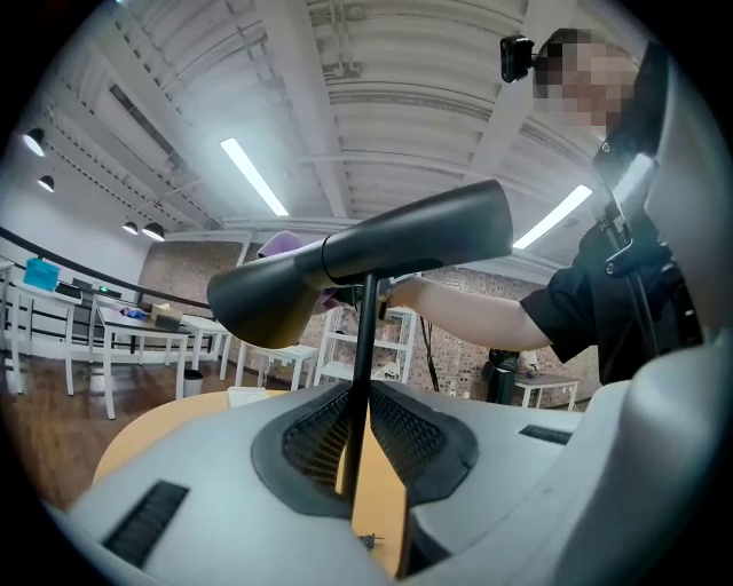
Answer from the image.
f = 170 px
Tell me the distance between the camera and the point at 450,343. 7.3 feet.
Judging from the image, how far is the point at 498,293 from the thin black stem at 367,343? Best guess: 10.0 feet.
Please estimate how far the point at 507,183 lies from the point at 231,218. That's roughly 13.1 feet.
Is the point at 498,293 in excess of 3.1 feet from the lens? Yes
Where along the depth axis is the thin black stem at 367,343, counting from the camera? It's roughly 0.4 feet from the lens.
How far would I have to move to get from the point at 501,269 to the point at 494,370 in a straight line? I'd say 5.2 feet.
How far is the point at 286,203 away from the point at 450,343? About 11.2 feet.
